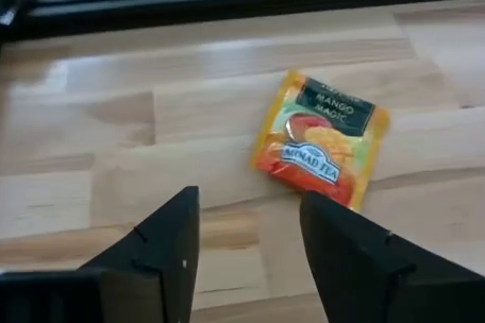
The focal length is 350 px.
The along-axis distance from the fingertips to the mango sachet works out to 4.7 in.
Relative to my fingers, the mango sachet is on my right.
